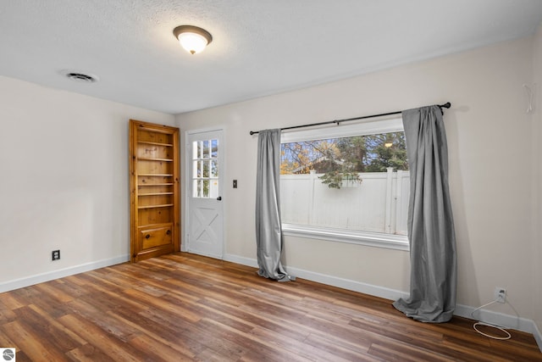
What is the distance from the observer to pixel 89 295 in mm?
3057

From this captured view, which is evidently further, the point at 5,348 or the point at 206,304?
the point at 206,304

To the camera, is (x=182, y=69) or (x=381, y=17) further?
(x=182, y=69)

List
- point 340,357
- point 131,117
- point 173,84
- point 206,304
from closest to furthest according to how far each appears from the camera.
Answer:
point 340,357, point 206,304, point 173,84, point 131,117

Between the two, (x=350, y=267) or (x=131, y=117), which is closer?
(x=350, y=267)

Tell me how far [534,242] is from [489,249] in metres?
0.32

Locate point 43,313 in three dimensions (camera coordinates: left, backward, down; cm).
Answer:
(219, -264, 127)

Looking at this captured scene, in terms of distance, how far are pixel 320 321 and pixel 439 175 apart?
1.76 metres

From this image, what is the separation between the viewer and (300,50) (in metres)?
2.58

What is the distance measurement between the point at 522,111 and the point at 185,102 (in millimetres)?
4018

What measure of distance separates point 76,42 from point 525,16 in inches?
144

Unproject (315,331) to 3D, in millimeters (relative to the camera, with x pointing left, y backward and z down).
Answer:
(-381, -2342, 1292)

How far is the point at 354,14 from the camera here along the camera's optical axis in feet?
6.69

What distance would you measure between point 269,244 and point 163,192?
7.47 feet

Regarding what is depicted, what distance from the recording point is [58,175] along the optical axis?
3623 millimetres

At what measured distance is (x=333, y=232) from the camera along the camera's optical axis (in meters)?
3.39

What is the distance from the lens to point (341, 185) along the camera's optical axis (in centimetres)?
344

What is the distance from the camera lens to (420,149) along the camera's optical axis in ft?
8.75

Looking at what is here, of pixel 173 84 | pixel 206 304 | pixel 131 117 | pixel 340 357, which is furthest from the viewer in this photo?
pixel 131 117

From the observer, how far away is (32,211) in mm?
3393

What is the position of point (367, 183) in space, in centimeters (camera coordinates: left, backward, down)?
(-114, -324, 3)

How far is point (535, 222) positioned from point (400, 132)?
1371 mm

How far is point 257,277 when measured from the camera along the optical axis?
365 cm
